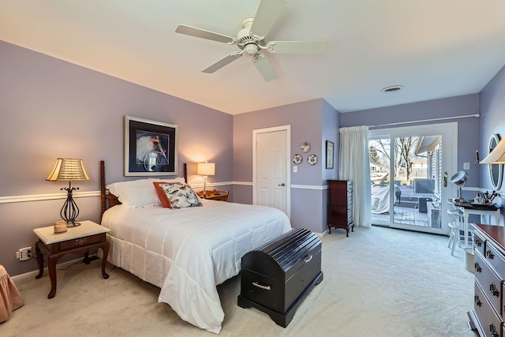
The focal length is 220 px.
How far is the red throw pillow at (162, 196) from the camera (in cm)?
283.0
